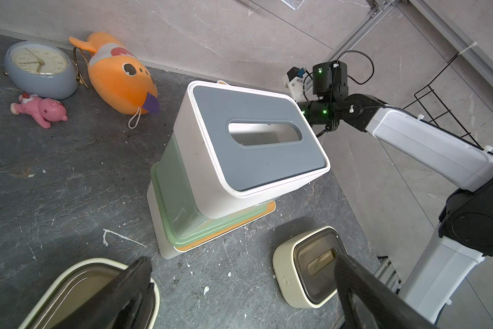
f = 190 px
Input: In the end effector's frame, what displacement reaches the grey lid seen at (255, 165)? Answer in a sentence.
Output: Shift 0.4 inches right, 0.1 inches up and 3.9 inches forward.
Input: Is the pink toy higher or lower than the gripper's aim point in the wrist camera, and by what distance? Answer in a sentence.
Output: You need 0.9 inches up.
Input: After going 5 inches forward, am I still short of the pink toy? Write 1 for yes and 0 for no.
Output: 1
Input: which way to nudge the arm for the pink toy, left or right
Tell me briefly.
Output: From what I can see, left.
